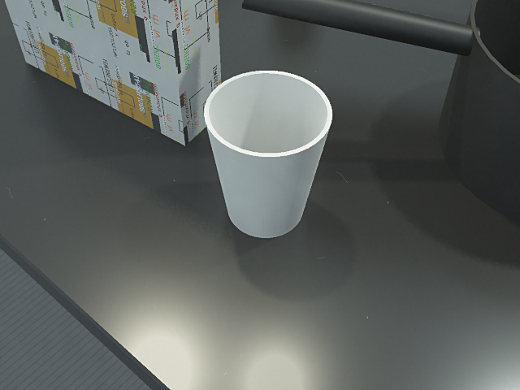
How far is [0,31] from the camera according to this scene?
2.048ft

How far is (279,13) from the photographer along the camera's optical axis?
42.9cm

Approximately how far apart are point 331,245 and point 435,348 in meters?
0.10

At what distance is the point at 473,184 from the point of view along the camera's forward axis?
483 millimetres

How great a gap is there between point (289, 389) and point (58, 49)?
14.07 inches

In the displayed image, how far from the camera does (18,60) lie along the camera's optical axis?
593 millimetres

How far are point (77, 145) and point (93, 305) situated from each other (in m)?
0.16

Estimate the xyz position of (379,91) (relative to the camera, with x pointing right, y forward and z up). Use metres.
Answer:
(0.112, 0.570, 0.097)

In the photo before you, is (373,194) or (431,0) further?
(431,0)

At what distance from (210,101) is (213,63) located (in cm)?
10.4

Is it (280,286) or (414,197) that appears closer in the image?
(280,286)

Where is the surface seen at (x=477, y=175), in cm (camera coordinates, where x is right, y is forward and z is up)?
(17.0, 47.5, 1.5)

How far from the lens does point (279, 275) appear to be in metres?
0.44

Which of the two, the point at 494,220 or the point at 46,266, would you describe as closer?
the point at 46,266

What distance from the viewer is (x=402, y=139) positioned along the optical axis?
528 millimetres

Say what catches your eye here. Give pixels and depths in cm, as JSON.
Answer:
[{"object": "cup", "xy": [266, 127], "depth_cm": 45.7}]

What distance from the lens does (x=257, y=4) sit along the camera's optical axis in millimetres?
424

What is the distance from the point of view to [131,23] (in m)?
0.45
